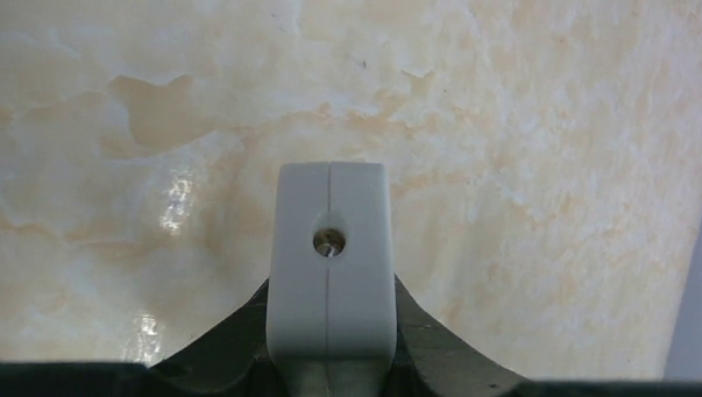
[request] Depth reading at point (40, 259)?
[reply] 168 mm
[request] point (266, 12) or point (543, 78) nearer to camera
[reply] Point (266, 12)
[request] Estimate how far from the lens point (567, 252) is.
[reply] 445 mm
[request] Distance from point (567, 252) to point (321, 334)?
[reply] 415 mm
